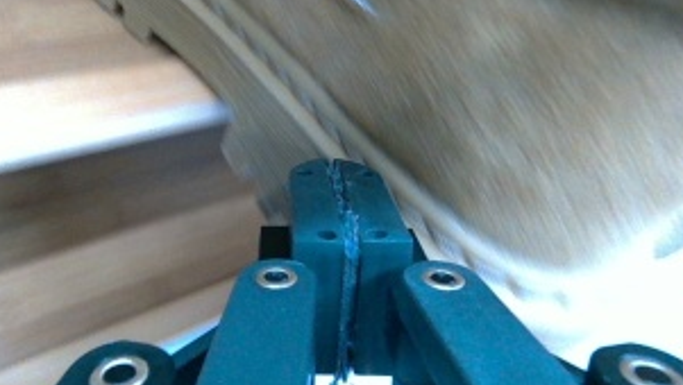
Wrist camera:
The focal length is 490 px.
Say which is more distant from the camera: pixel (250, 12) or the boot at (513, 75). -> pixel (250, 12)
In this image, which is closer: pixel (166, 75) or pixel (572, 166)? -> pixel (572, 166)
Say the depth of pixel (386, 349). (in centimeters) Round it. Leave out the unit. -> 9
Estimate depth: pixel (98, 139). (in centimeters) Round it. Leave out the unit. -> 12
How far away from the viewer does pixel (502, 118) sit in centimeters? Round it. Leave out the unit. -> 10
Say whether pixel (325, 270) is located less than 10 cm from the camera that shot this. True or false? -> true
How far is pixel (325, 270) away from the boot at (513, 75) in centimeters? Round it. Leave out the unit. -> 5
